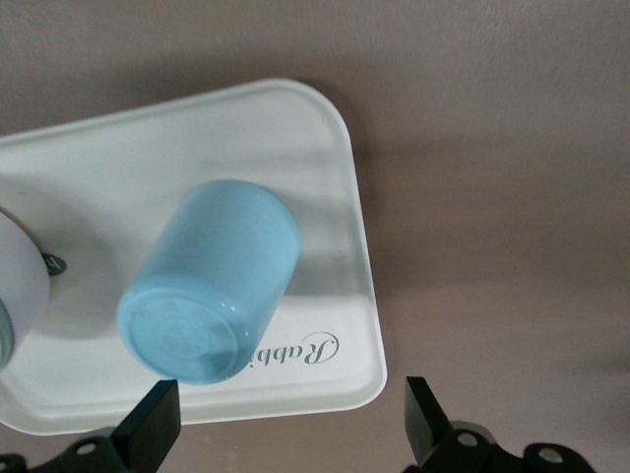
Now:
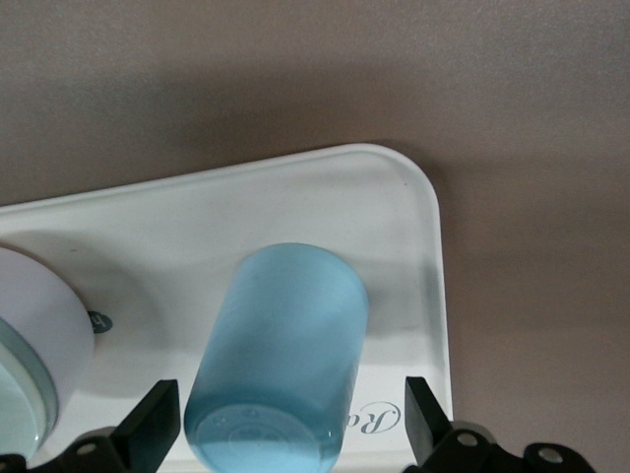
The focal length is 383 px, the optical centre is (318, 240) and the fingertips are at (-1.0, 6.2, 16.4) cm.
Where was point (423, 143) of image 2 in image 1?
[337, 81]
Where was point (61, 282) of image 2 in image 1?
[13, 225]
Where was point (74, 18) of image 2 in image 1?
out of view
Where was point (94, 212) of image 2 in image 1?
[39, 153]
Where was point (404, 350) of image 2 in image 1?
[336, 282]
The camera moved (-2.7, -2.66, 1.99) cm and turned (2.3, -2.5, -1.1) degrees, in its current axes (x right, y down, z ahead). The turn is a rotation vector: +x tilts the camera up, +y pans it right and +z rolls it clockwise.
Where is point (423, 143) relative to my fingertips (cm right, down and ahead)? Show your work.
Match in image 1: (337, 81)
Lens distortion: small
Without the rotation = (337, 81) rotated by (-2.3, 2.5, 1.1) degrees = (356, 99)
Disparity in x = 356 - 423 = -67 px
Pixels from centre = 356 - 318 = 38 px
Depth = (focal length * move right - pixels from centre * move ahead) / disparity = (383 * (-2.7) - 38 * 1.99) / (-67) = (-1034.1 - 75.62) / (-67) = -1109.72 / (-67) = 16.6 cm
Right of the camera = (x - centre x) * depth / focal length = (423 - 318) * 16.6 / 383 = 4.6 cm
Down from the camera = (y - centre y) * depth / focal length = (143 - 240) * 16.6 / 383 = -4.2 cm
From the fingertips = (right, down, depth) - fingertips = (4.6, -4.2, 16.6) - (-1.0, 6.2, 16.4) = (5.6, -10.4, 0.2) cm
Would the fingertips close on that exact spot? no
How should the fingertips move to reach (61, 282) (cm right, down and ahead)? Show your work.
Match in image 1: (13, 225)
Lens distortion: small
Without the rotation = (13, 225) rotated by (-2.3, 2.5, 1.1) degrees = (40, 235)
Disparity in y = 235 - 282 = -47 px
Pixels from centre = 235 - 240 = -5 px
Depth = (focal length * move down - pixels from centre * move ahead) / disparity = (383 * (-2.66) - (-5) * 1.99) / (-47) = (-1018.78 - (-9.95)) / (-47) = -1008.83 / (-47) = 21.5 cm
Right of the camera ≈ -14.6 cm
Down from the camera ≈ 2.4 cm
From the fingertips = (right, down, depth) - fingertips = (-14.6, 2.4, 21.5) - (-1.0, 6.2, 16.4) = (-13.6, -3.8, 5.1) cm
Would the fingertips close on that exact spot? no
